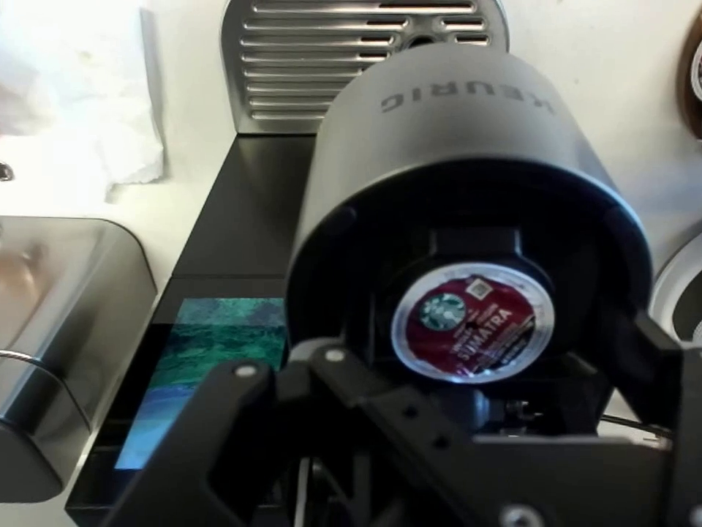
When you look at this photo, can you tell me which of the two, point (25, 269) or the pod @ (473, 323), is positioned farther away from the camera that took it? point (25, 269)
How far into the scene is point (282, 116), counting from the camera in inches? 15.9
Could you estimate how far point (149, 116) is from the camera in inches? 17.5
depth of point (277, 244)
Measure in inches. 12.2
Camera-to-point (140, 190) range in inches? 19.6
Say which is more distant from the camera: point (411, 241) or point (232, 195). point (232, 195)
